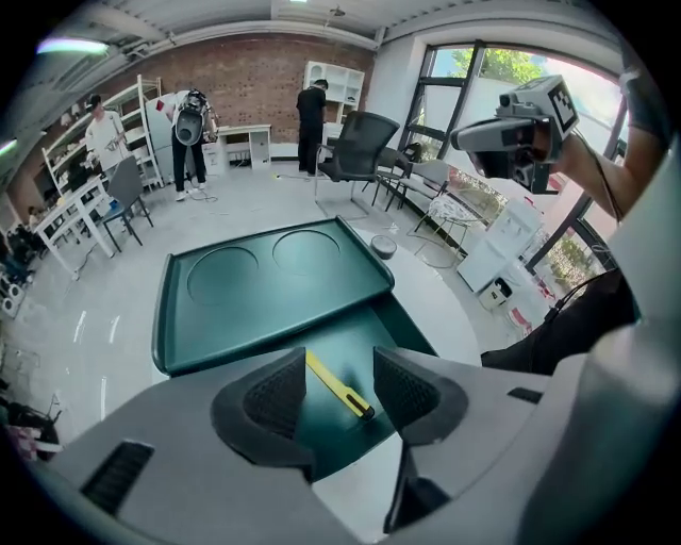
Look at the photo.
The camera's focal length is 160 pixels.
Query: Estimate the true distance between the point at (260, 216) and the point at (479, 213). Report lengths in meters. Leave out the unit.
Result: 2.63
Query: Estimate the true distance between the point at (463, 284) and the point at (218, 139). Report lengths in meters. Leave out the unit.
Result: 4.11
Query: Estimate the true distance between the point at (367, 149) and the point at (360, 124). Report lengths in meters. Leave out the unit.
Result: 0.29
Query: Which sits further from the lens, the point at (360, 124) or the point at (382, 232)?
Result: point at (382, 232)
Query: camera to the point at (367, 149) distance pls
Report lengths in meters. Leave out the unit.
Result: 1.27
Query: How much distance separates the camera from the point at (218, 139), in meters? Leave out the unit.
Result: 1.91
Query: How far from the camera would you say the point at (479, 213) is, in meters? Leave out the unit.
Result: 1.61
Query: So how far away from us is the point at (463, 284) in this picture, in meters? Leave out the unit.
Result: 1.38
